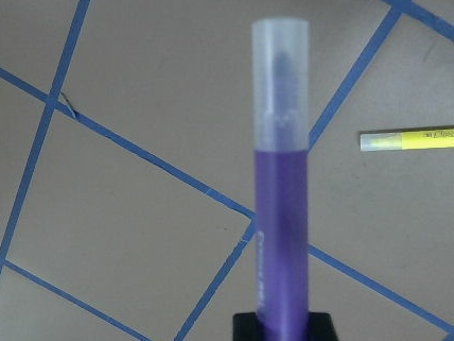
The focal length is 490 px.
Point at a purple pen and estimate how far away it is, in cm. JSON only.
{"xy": [281, 37], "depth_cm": 13.0}
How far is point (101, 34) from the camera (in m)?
0.450
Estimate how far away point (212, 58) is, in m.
0.438
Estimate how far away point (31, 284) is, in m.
0.613
